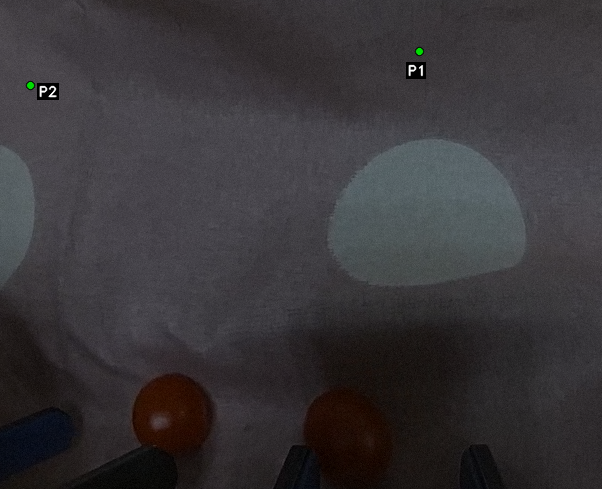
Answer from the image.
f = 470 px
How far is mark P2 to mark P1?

about 17.2 cm

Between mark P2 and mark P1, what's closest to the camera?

mark P1

